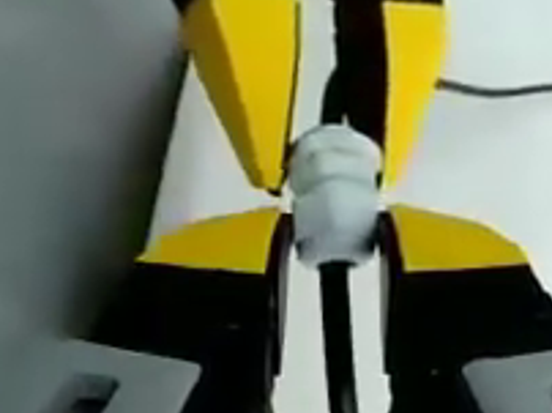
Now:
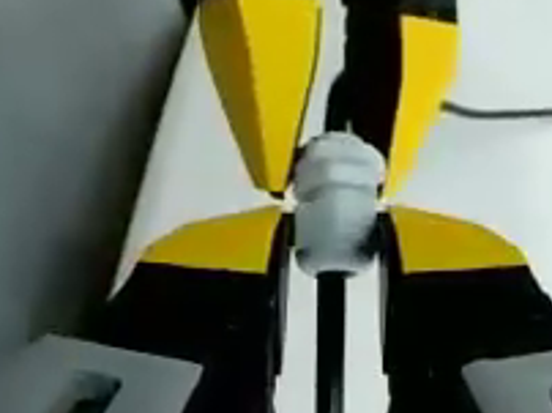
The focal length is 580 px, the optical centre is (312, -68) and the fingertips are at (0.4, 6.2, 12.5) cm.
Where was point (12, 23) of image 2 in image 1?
[14, 51]
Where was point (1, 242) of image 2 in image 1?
[22, 268]
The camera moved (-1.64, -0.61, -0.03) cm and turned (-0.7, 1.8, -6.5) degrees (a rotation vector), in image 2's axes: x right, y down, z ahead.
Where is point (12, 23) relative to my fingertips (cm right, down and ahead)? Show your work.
In image 1: (14, 51)
Lens distortion: too large to triangulate
Depth by eye ≈ 26.2 cm
Right of the camera ≈ -15.2 cm
Down from the camera ≈ 4.6 cm
Offset = (right, down, depth) - fingertips = (-15.2, 4.6, 26.2) - (0.4, 6.2, 12.5) = (-15.6, -1.6, 13.7) cm
Between the fingers? no
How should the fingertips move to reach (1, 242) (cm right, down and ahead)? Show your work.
In image 1: (22, 268)
Lens distortion: too large to triangulate
Depth by eye ≈ 23.0 cm
Right of the camera ≈ -15.6 cm
Down from the camera ≈ 15.5 cm
Offset = (right, down, depth) - fingertips = (-15.6, 15.5, 23.0) - (0.4, 6.2, 12.5) = (-16.0, 9.3, 10.5) cm
Between the fingers? no
